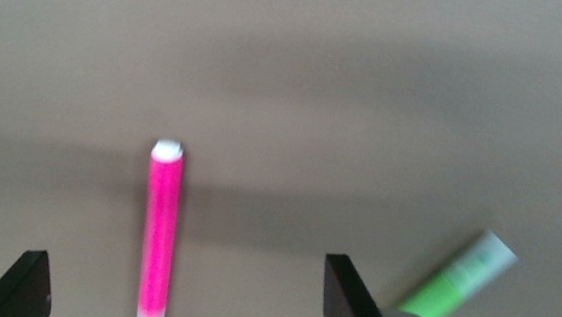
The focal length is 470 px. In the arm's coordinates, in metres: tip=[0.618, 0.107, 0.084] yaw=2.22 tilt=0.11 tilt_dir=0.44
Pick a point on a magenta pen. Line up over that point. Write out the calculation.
Magenta pen: at (164, 178)
Going straight down, the gripper lands at: (204, 174)
Offset right in the image ≈ -0.019 m
Offset up in the image ≈ 0.001 m
Image right, in the arm's axes = (cos(yaw), sin(yaw)) = (cos(2.22), sin(2.22)) = (-0.605, 0.797)
Image up, in the arm's axes = (-sin(yaw), cos(yaw)) = (-0.797, -0.605)
Move = offset right × image right + offset up × image up = -0.019 × (-0.605, 0.797) + 0.001 × (-0.797, -0.605) = (0.011, -0.016) m
Target = tip + move = (0.618, 0.107) + (0.011, -0.016) = (0.629, 0.091) m
Distance to move = √(0.011² + (-0.016)²) = 0.019 m
Lined up before the move (within 0.02 m)? 0.019 < 0.02, so yes
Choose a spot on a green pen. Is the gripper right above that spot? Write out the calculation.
Green pen: at (487, 257)
Going straight down, the gripper lands at: (204, 174)
Offset right in the image ≈ 0.150 m
Offset up in the image ≈ -0.046 m
Image right, in the arm's axes = (cos(yaw), sin(yaw)) = (cos(2.22), sin(2.22)) = (-0.605, 0.797)
Image up, in the arm's axes = (-sin(yaw), cos(yaw)) = (-0.797, -0.605)
Move = offset right × image right + offset up × image up = 0.150 × (-0.605, 0.797) + (-0.046) × (-0.797, -0.605) = (-0.054, 0.147) m
Target = tip + move = (0.618, 0.107) + (-0.054, 0.147) = (0.564, 0.254) m
Distance to move = √((-0.054)² + 0.147²) = 0.157 m
Lined up (within 0.02 m)? 0.157 ≥ 0.02, so no
